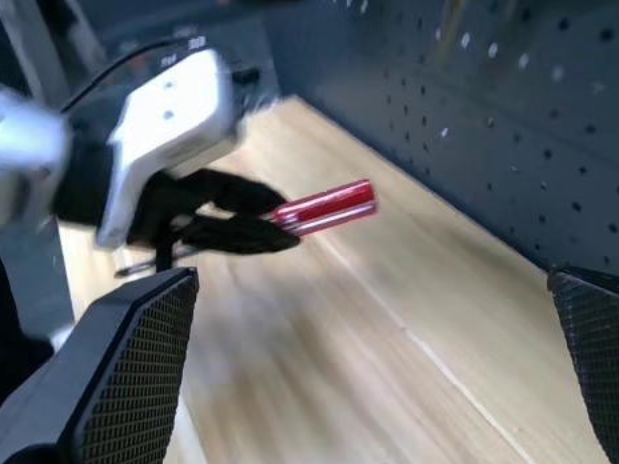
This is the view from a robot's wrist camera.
From where this photo was taken, how far away is pixel (32, 207)? 242 mm
From where this photo was taken, how far away is pixel (487, 128)? 355 mm
From where this photo was taken, how far away is pixel (516, 439)? 267 mm
From where this photo was taken, how far away is pixel (164, 144)? 240 mm
From where this photo was taken, how far away is pixel (220, 250)? 307 mm
From where this photo was taken, how far away is pixel (444, 84)? 376 mm
Tell me the distance from the camera to pixel (152, 364). 80 mm
